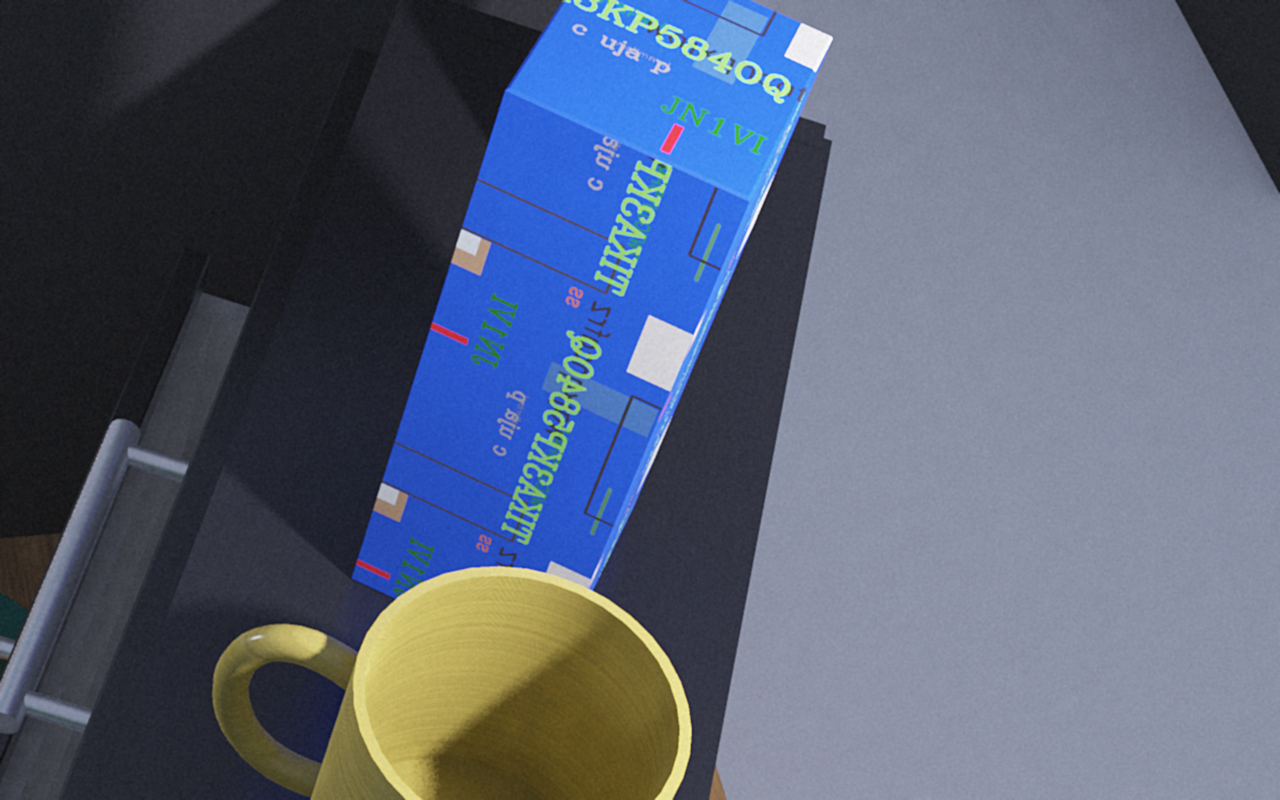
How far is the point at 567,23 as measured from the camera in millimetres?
726

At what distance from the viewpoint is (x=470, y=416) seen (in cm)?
78.7

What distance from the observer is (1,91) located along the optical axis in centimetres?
110.8

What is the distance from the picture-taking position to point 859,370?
8.619 feet

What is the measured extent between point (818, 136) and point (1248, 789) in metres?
1.505

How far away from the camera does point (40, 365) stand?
124.5 cm

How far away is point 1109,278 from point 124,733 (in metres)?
2.125

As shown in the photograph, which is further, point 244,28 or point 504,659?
point 244,28

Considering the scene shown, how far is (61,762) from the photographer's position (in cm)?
108.7

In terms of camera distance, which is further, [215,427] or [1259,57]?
[1259,57]

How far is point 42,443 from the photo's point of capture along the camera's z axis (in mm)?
1288

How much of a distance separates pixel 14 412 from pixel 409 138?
1.167ft

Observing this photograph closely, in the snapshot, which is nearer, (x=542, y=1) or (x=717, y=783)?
(x=542, y=1)

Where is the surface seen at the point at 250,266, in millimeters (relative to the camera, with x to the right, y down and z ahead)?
(-175, -60, 1236)

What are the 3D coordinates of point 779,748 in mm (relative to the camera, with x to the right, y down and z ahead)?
(117, 292, 2305)

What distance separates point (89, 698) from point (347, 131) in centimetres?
26.7

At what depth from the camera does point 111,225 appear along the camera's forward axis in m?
1.188
